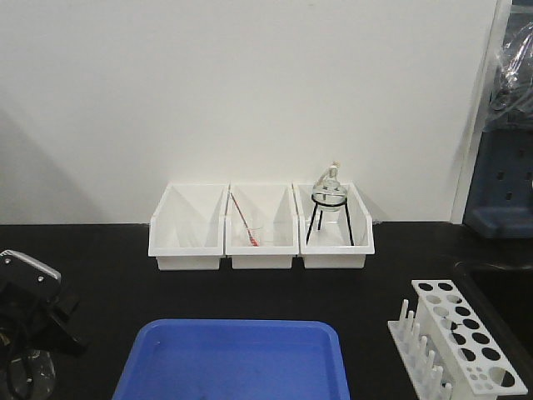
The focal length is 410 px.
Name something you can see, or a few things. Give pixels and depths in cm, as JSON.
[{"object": "clear plastic bag", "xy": [510, 109], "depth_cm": 87.3}, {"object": "grey pegboard drying rack", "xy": [500, 204], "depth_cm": 103.8}, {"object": "glass alcohol lamp", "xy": [329, 194], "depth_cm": 93.7}, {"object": "small beaker in bin", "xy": [246, 240], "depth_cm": 98.7}, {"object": "white test tube rack", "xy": [444, 331], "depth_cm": 60.3}]
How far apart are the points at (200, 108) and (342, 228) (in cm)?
46.0
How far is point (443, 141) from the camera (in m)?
1.011
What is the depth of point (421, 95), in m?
0.961
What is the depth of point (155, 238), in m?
0.856
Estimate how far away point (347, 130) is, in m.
0.982
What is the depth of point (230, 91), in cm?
94.3
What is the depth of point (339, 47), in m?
0.908
